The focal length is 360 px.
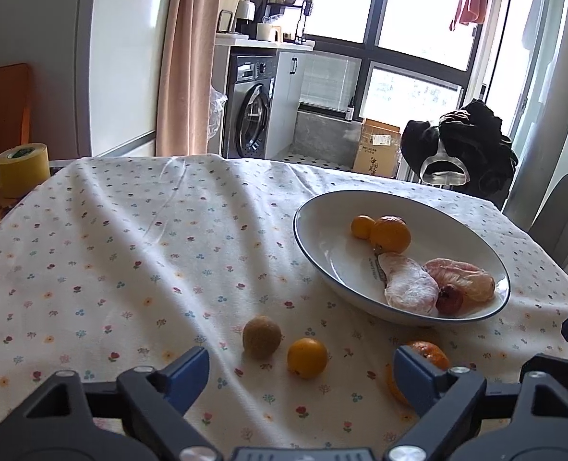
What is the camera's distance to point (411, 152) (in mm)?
1210

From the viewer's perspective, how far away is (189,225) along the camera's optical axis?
1.155 feet

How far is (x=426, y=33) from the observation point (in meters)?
2.249

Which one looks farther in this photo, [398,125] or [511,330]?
[398,125]

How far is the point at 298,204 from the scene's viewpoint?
423mm

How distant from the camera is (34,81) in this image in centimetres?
77.9

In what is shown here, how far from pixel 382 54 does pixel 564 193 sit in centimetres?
191.7

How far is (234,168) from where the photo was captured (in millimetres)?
468

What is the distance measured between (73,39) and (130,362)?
909 mm

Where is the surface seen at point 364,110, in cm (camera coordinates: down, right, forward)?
(-98.5, 63.9, 274.0)

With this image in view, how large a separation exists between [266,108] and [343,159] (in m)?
1.003

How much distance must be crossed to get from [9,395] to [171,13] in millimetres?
1173

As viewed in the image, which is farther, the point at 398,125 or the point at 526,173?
the point at 398,125

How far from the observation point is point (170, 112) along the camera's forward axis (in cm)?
115.1

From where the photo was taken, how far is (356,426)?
0.602 feet

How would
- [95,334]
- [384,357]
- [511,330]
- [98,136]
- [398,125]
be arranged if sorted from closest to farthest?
1. [95,334]
2. [384,357]
3. [511,330]
4. [98,136]
5. [398,125]

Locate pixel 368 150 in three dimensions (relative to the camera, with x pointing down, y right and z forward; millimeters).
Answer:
(-576, 591, 2461)

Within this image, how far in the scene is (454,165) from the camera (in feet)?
3.765

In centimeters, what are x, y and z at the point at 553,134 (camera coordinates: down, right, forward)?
(-38.9, 97.9, 100.8)

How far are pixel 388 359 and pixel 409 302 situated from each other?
0.147ft

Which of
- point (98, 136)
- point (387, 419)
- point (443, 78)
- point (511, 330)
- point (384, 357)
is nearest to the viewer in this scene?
point (387, 419)

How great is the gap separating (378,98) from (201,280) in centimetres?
275.6

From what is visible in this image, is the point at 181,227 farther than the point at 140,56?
No
